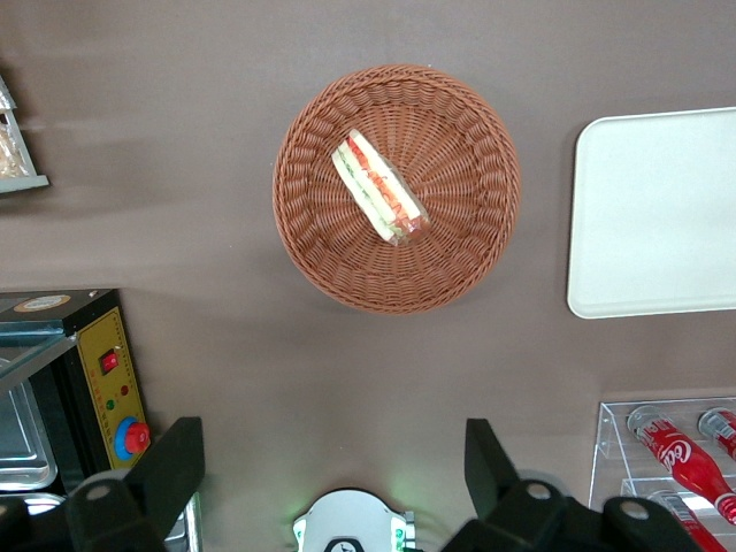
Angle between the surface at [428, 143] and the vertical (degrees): 86
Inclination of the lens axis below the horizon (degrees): 73
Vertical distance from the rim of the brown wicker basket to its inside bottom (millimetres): 45
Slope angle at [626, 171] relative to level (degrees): 0
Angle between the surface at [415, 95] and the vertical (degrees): 27
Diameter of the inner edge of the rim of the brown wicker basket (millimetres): 275
